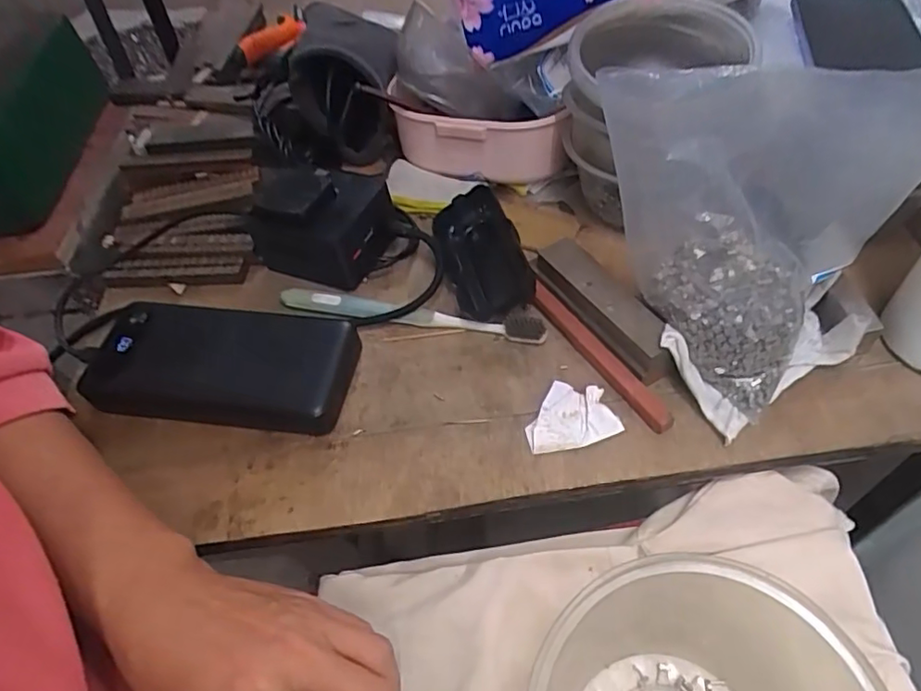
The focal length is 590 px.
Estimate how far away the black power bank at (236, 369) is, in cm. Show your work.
Edges: (95, 353), (352, 380)
True size parallel to the image plane ~ 16.0 cm
Size in pixels = sqrt((352 - 95)**2 + (380 - 353)**2) = 258 px
Distance from the camera = focal length * true size / size in pixels = 590 * 16.0 / 258 = 36.6 cm
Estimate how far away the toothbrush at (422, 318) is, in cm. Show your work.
Edges: (280, 293), (546, 330)
True size parallel to the image plane ~ 17.9 cm
Size in pixels = sqrt((546 - 280)**2 + (330 - 293)**2) = 269 px
Distance from the camera = focal length * true size / size in pixels = 590 * 17.9 / 269 = 39.3 cm
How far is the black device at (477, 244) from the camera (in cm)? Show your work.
Edges: (456, 196), (505, 316)
True size parallel to the image plane ~ 9.0 cm
Size in pixels = sqrt((505 - 456)**2 + (316 - 196)**2) = 130 px
Distance from the camera = focal length * true size / size in pixels = 590 * 9.0 / 130 = 40.8 cm
